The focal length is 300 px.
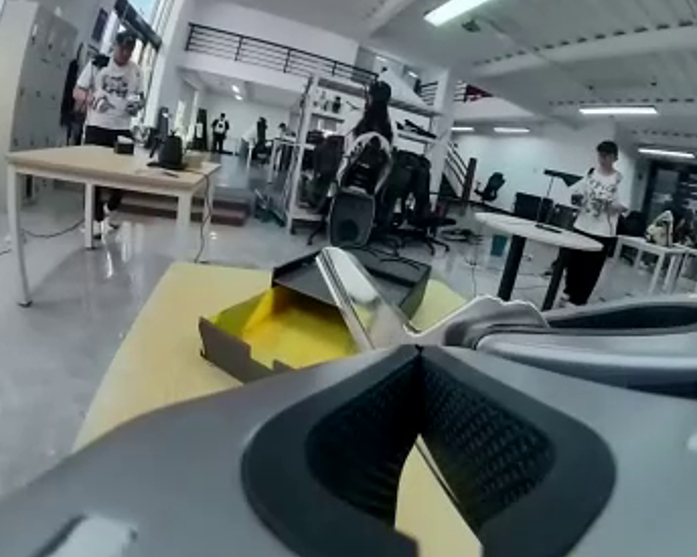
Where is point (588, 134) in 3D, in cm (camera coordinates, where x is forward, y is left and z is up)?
(1240.9, -1324.7, 767.3)

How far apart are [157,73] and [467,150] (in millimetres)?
17042

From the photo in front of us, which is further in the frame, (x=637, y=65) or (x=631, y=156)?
(x=631, y=156)

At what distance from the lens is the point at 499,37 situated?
8.712 metres

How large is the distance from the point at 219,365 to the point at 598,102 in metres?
18.274

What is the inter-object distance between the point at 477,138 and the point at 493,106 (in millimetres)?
2316

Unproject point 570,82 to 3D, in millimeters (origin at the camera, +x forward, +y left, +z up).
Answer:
(10086, -10347, 9166)

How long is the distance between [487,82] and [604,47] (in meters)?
6.413

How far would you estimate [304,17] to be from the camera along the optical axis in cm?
960.2

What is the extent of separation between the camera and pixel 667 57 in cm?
531.7

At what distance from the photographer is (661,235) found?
773.0 cm

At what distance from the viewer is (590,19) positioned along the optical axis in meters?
5.561

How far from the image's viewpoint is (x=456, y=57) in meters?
11.524

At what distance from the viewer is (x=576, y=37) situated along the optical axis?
22.433 feet

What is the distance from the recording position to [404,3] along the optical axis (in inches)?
297.69
